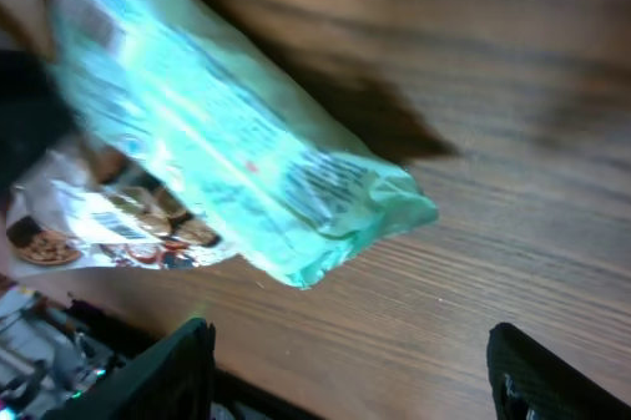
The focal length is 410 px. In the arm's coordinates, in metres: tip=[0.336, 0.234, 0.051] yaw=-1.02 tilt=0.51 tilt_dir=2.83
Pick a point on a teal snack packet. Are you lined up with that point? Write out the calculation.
Teal snack packet: at (178, 94)
Going straight down, the gripper lands at: (413, 227)
Offset right in the picture ≈ -0.068 m
Offset up in the picture ≈ 0.034 m
Picture right, in the arm's axes = (cos(yaw), sin(yaw)) = (cos(-1.02), sin(-1.02)) = (0.523, -0.852)
Picture up, in the arm's axes = (-sin(yaw), cos(yaw)) = (0.852, 0.523)
Move = offset right × picture right + offset up × picture up = -0.068 × (0.523, -0.852) + 0.034 × (0.852, 0.523) = (-0.007, 0.076) m
New position = tip + move = (0.336, 0.234) + (-0.007, 0.076) = (0.329, 0.310) m
Distance to move = √((-0.007)² + 0.076²) = 0.076 m
Lined up (within 0.02 m)? 0.076 ≥ 0.02, so no
